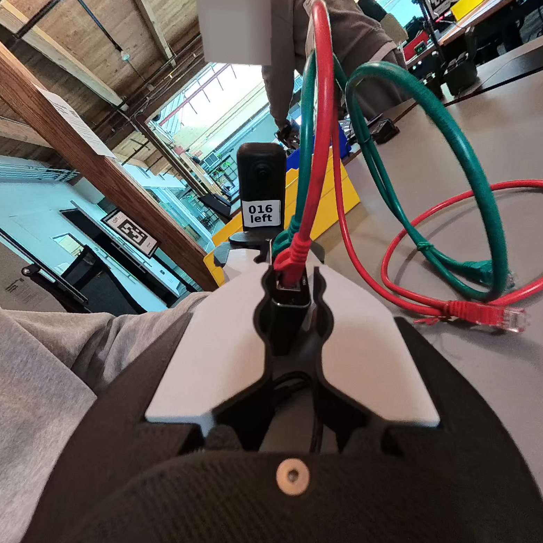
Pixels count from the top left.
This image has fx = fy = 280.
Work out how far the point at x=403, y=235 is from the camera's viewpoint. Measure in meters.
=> 0.304 m.
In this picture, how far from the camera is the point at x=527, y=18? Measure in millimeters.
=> 1773 mm.
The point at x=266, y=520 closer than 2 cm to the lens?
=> No.
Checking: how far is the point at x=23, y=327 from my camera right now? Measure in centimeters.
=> 36.7 cm.
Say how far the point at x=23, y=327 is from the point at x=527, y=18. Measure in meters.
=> 2.983 m.
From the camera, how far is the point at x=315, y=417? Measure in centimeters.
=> 19.6 cm.
